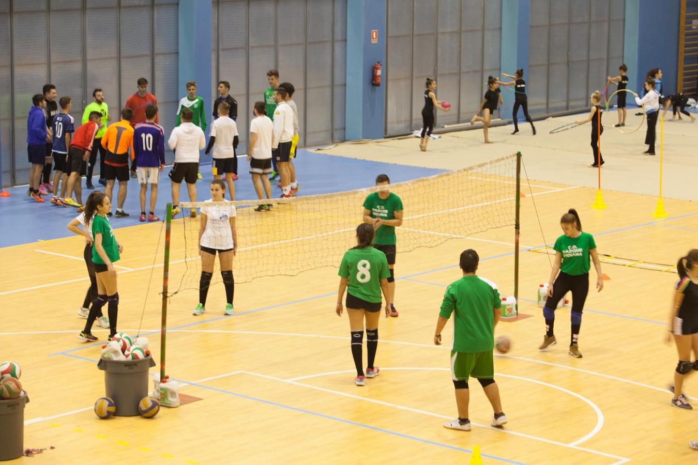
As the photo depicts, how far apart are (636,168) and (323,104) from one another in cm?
913

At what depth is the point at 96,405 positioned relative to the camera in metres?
11.5

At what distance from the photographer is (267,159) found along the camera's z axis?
74.6 ft

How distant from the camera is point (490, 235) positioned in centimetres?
2148

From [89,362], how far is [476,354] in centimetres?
511

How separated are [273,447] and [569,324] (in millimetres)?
6117

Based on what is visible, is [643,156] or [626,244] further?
[643,156]

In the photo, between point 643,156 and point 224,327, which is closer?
point 224,327

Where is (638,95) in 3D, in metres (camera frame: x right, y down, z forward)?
(11.07, -5.22, 42.00)

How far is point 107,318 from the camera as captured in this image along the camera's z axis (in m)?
15.5

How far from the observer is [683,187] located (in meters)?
26.3

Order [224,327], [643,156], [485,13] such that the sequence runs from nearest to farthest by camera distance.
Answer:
[224,327], [643,156], [485,13]

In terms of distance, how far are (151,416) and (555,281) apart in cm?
538

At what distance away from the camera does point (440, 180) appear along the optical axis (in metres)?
28.2

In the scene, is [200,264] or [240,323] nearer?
[240,323]

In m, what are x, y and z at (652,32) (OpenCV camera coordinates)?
(11.51, -7.60, 41.72)

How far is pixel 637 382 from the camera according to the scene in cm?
1292

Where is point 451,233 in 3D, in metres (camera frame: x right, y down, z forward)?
(1.98, 0.02, 21.25)

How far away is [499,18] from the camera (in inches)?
1453

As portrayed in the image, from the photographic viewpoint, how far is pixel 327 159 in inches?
1179

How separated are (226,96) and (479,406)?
582 inches

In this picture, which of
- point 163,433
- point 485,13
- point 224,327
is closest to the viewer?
point 163,433

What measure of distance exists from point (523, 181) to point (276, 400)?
52.6 feet
